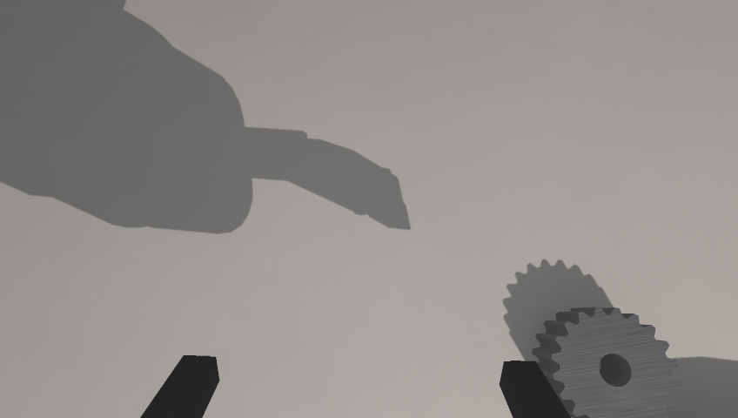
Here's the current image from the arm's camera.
In the image, to point at the spot at 126,192, up or down for the end effector?
Up.

What is the lateral distance, with direction, from the gripper tips to the spot at 707,154? Give it in metres.
Right: 0.173 meters.

how far is the hand from the gear at the finger tips
Give it in metres.
0.113 meters.

